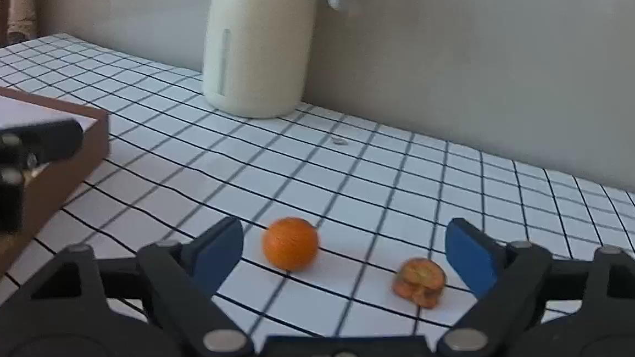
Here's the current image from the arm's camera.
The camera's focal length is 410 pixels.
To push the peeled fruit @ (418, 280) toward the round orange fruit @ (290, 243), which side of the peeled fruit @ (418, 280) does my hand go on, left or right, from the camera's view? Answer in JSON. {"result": "right"}
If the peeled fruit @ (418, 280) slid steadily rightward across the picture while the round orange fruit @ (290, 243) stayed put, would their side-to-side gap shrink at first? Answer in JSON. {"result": "no"}
